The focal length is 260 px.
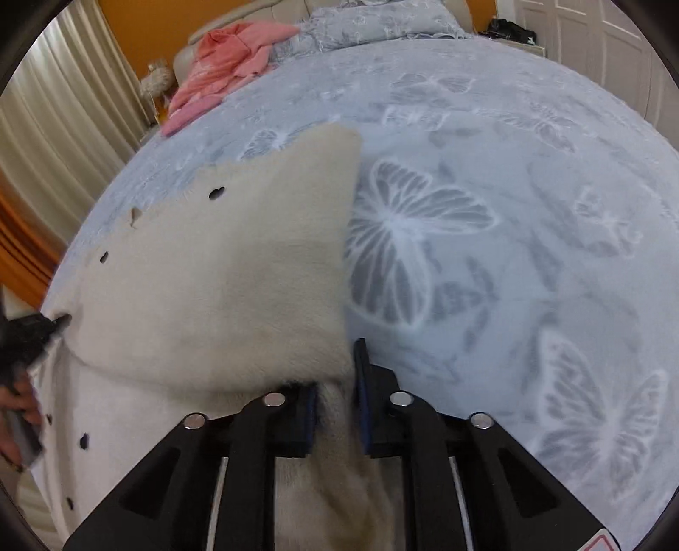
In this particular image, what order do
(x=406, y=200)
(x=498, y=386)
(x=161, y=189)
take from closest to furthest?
(x=498, y=386) < (x=406, y=200) < (x=161, y=189)

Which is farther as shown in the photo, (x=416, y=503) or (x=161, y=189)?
(x=161, y=189)

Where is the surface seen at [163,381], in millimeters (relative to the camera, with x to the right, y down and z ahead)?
(-108, 58, 124)

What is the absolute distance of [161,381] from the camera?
12.4 centimetres

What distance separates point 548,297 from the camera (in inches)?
4.14

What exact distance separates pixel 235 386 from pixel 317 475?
0.177 feet

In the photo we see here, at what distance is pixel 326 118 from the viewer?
277 mm

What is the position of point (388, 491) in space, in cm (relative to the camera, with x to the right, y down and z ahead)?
(1.8, 8.0, 7.7)

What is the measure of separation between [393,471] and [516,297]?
3.88 inches

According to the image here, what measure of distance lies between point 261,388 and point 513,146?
0.859 ft

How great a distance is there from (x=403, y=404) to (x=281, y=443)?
0.039 m

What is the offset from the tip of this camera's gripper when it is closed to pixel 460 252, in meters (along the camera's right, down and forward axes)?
(0.064, -0.054, 0.004)

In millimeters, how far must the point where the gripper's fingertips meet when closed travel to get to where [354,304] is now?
27

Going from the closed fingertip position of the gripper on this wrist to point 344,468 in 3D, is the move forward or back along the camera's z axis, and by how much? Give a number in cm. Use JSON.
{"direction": "back", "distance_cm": 4.6}

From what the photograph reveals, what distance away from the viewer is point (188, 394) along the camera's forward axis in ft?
0.378

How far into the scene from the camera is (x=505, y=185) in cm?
15.2

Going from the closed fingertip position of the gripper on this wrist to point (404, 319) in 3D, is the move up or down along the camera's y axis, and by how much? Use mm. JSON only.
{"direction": "up", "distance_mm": 20}

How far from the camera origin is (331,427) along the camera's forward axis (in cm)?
9.0

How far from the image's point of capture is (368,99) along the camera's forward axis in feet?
0.953

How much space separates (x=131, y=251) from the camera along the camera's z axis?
0.233 metres

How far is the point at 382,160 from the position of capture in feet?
0.643

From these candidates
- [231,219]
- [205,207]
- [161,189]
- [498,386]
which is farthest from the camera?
[161,189]

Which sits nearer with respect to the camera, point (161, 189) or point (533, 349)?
point (533, 349)

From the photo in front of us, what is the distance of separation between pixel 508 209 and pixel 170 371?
0.231 m

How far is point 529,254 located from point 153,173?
0.617m

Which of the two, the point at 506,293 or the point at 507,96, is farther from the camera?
the point at 507,96

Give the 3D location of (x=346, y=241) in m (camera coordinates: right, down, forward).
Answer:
(0.003, -0.026, 0.154)
